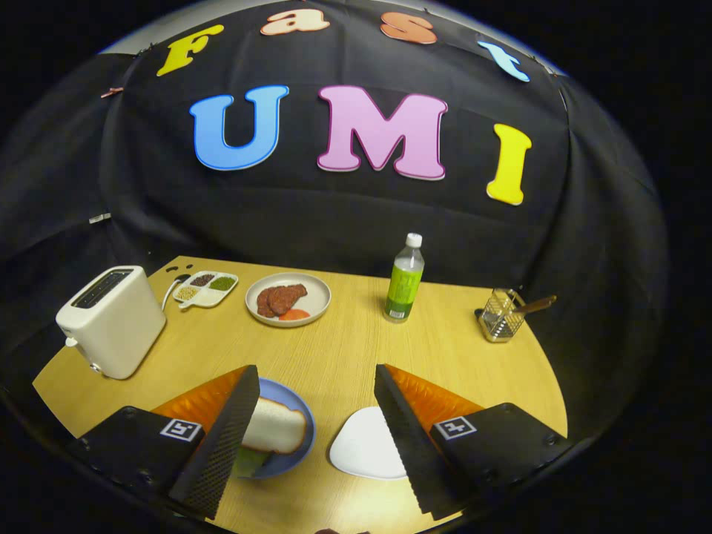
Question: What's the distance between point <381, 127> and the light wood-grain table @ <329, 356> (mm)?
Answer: My estimate is 628 mm.

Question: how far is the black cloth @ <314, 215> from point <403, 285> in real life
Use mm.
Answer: I'd say 354 mm.

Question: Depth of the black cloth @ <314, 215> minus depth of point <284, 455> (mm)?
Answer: Something like 466 mm.

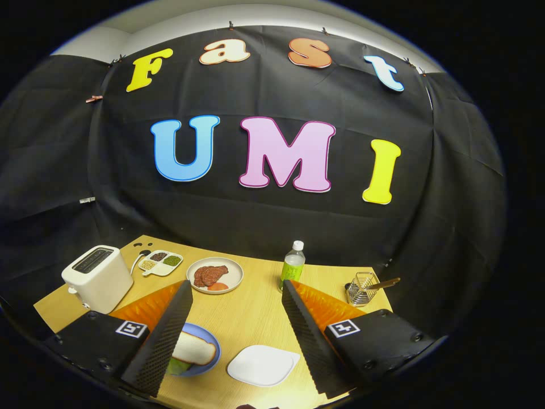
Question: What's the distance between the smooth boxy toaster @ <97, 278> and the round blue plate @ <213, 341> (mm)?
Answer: My estimate is 344 mm.

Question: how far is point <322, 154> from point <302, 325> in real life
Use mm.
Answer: I'd say 654 mm.

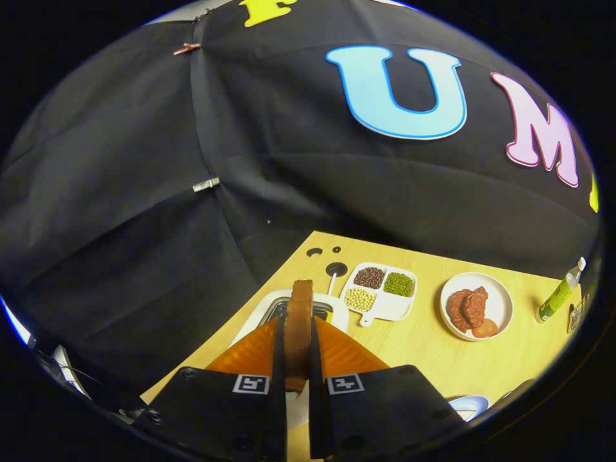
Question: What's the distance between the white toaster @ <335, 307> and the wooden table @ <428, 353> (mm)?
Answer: My estimate is 239 mm.

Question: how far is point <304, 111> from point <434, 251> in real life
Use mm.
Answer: I'd say 581 mm.

